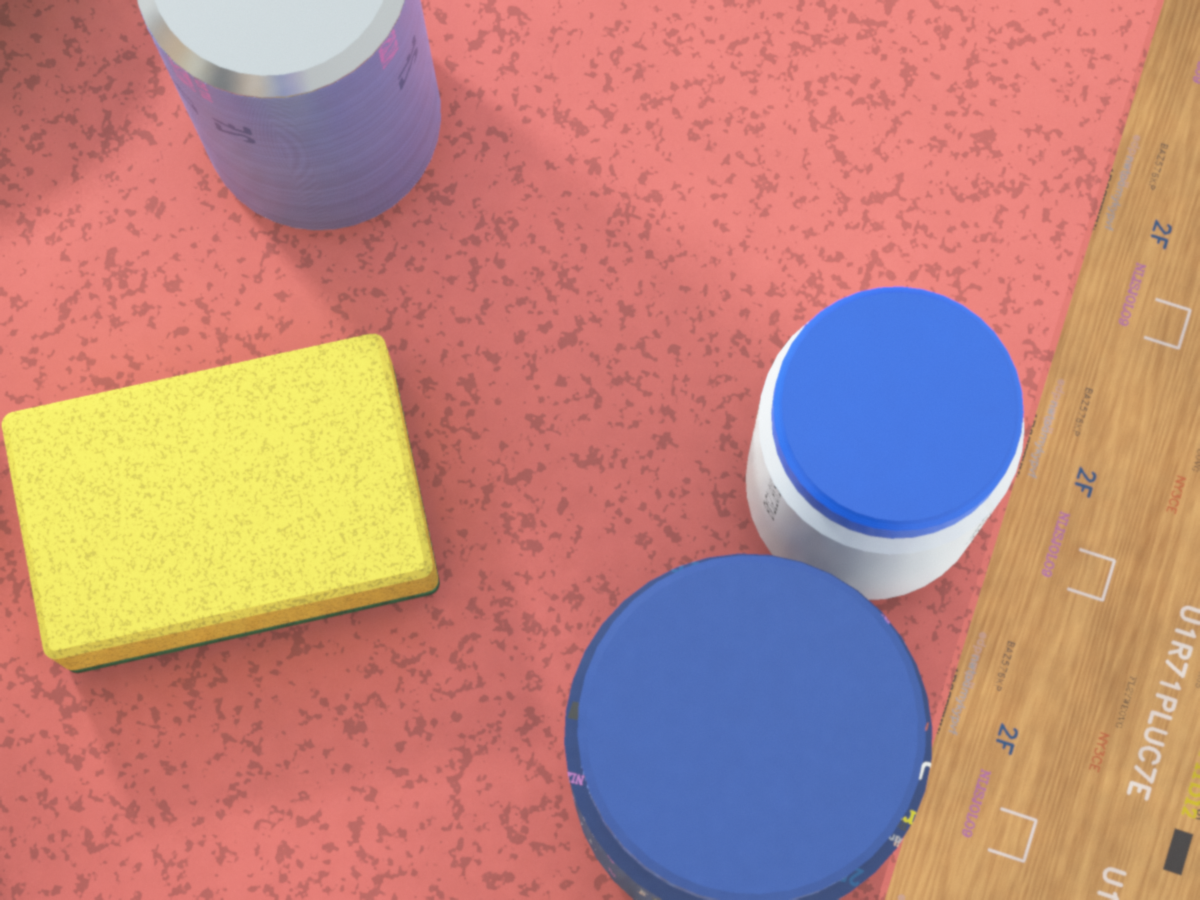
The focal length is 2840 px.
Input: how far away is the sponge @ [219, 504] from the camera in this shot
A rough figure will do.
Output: about 735 millimetres
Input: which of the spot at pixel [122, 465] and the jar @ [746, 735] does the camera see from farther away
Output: the spot at pixel [122, 465]
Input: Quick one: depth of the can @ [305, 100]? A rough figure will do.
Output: about 673 millimetres
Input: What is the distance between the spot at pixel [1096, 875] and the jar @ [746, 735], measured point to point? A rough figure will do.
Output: about 1023 millimetres
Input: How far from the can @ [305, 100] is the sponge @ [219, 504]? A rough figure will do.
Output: about 119 millimetres
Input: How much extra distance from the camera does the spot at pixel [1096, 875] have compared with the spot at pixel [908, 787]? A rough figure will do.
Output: about 978 millimetres
